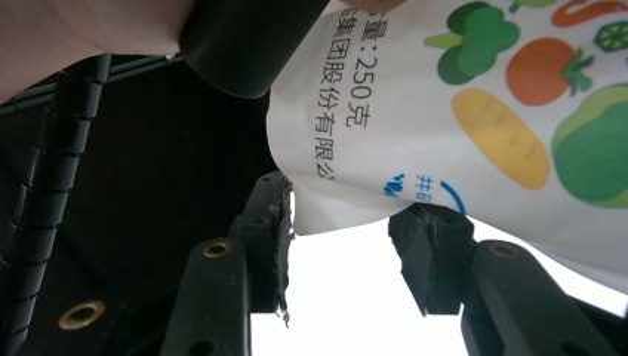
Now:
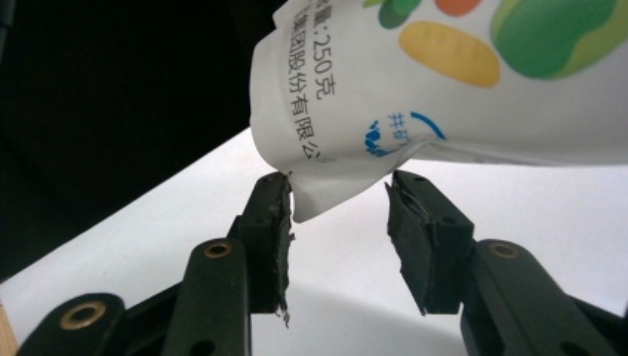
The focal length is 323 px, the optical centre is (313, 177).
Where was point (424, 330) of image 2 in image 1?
out of view
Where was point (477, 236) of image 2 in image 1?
hidden
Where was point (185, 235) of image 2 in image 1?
hidden
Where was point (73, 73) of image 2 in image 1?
[113, 157]
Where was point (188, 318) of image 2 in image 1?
on the gripper
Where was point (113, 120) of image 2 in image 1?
[147, 196]
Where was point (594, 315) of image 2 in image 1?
on the gripper
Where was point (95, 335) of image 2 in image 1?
on the gripper
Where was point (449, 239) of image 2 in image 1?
on the gripper
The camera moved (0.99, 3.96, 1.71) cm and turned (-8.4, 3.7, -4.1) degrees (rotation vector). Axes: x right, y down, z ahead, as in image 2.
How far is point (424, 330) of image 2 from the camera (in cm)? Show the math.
In image 1: out of view, so can't triangulate
Depth ≈ 15.1 cm
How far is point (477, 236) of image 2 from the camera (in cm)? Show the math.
In image 1: hidden, so can't triangulate
Depth ≈ 19.0 cm
